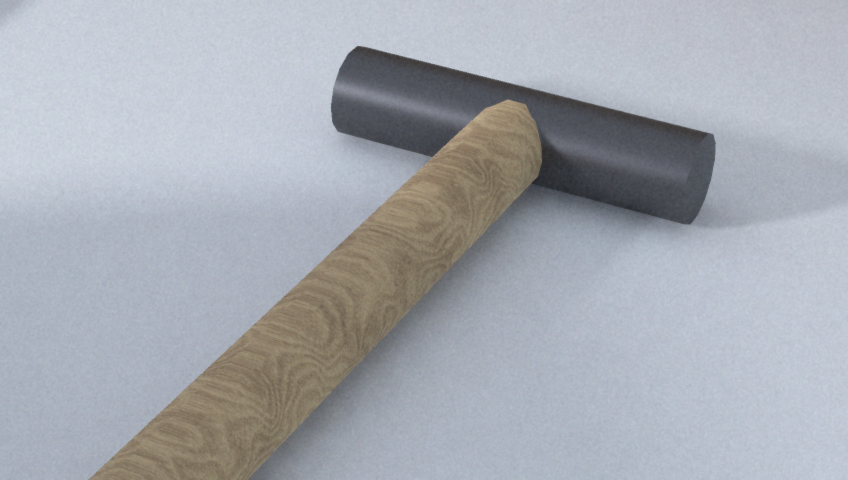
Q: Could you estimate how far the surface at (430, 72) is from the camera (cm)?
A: Around 64.5 cm.
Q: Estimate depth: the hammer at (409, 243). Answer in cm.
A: Around 56.4 cm.
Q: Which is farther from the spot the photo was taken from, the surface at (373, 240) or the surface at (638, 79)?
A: The surface at (638, 79).
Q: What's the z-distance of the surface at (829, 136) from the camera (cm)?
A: Around 68.1 cm.
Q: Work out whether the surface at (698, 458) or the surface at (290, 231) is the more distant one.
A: The surface at (290, 231).
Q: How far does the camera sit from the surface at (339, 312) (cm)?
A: Around 53.3 cm.
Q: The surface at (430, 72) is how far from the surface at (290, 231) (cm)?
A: Around 6.8 cm.
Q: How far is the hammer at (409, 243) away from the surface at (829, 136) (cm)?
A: Around 17.7 cm.
